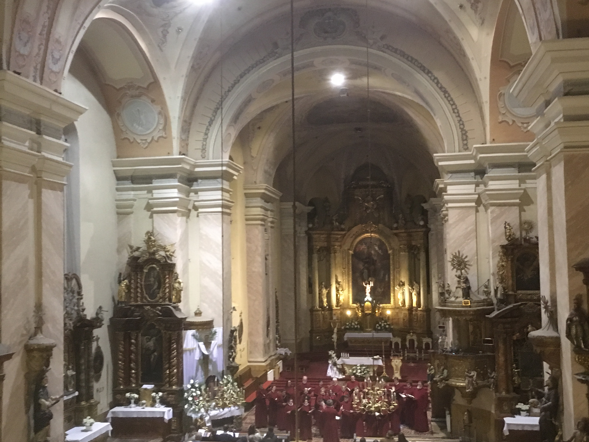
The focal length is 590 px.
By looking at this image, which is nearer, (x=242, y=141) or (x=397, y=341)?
(x=242, y=141)

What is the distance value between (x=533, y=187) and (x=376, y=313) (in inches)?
496

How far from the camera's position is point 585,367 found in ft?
19.4

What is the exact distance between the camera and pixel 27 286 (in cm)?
706

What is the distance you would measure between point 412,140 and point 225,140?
9.70 metres

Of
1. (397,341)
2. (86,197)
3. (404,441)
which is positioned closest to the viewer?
(404,441)

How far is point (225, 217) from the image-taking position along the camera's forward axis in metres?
13.4

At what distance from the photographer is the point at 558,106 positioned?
6157 mm

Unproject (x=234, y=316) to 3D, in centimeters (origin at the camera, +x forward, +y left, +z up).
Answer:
(1596, 163, -257)

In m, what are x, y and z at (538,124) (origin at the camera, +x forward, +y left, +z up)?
(6.96, -2.91, 1.15)

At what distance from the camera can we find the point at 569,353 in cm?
621

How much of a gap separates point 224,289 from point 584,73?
9.06 m

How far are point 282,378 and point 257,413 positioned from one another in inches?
180

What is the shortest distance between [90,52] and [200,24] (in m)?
2.17

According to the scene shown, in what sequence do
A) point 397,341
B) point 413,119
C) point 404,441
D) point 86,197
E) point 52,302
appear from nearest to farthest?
point 52,302, point 404,441, point 86,197, point 413,119, point 397,341

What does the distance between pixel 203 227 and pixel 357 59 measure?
511 centimetres

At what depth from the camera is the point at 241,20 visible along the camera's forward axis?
484 inches

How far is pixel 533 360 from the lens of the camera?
1099 centimetres

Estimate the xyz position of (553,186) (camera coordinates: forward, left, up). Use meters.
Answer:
(6.61, -2.94, 0.39)

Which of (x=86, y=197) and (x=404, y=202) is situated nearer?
(x=86, y=197)

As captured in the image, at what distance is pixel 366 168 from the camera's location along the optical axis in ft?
79.1

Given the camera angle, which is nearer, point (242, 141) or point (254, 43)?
point (254, 43)

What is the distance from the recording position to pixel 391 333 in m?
21.4
